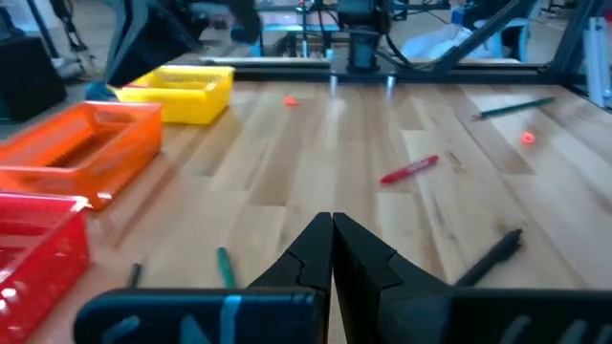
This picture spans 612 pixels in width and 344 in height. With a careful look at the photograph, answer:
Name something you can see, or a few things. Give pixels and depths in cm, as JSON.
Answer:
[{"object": "red crayon", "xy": [409, 169], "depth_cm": 34.2}]

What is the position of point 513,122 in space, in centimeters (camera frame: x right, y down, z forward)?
(29.1, -7.4, 43.6)

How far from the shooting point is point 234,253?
0.823 ft

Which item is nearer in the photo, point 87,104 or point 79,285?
point 79,285

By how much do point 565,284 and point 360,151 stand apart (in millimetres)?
227

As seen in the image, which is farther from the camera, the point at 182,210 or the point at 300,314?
the point at 182,210

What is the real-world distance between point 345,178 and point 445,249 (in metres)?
0.124

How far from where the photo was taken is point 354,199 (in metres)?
0.306

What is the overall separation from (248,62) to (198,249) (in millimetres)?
525

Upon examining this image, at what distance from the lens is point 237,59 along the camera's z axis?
0.691 metres

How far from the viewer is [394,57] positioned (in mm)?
580

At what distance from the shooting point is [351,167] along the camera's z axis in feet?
1.155

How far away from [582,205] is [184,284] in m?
0.358

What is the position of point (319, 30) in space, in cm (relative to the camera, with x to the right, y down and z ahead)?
(5.7, -69.3, 147.8)

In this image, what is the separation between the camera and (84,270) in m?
0.237

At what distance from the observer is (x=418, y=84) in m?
0.572

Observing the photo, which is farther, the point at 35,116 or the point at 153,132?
the point at 35,116

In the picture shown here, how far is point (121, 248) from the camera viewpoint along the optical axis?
0.846 feet
